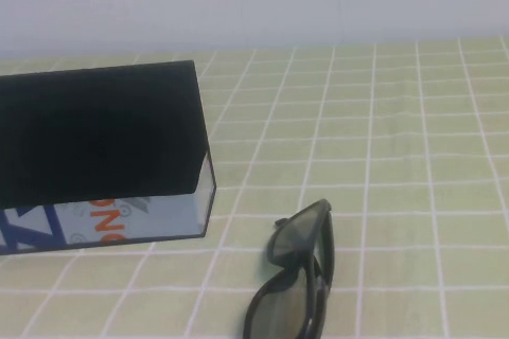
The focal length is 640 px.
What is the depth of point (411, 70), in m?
0.693
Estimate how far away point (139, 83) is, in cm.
44.4
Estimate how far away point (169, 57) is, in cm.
78.0
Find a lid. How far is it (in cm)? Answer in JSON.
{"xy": [101, 134], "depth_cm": 44.9}
